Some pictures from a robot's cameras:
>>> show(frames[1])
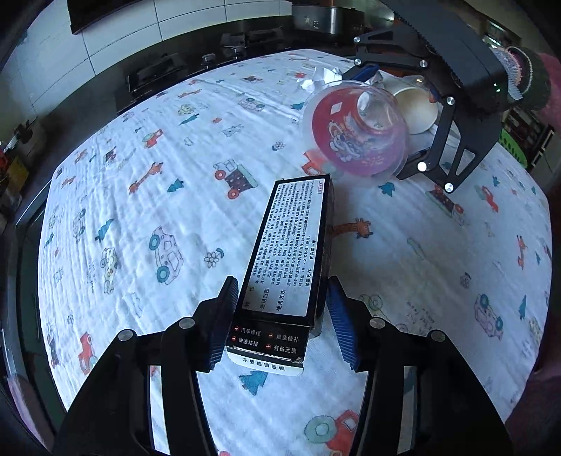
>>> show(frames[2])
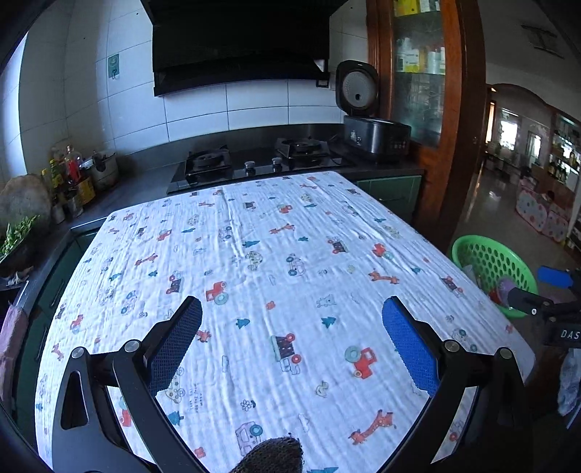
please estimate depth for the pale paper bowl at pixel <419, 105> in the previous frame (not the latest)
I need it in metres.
0.197
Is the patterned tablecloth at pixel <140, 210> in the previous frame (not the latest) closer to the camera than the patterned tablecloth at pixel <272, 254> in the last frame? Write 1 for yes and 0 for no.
1
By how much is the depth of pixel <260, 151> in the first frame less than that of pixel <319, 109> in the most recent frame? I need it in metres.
0.920
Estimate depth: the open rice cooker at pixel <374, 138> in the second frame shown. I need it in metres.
0.836
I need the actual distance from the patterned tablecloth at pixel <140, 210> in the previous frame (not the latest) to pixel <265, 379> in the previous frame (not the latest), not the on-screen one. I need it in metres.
0.186
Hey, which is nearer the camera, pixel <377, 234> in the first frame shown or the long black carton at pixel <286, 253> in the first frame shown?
long black carton at pixel <286, 253> in the first frame shown
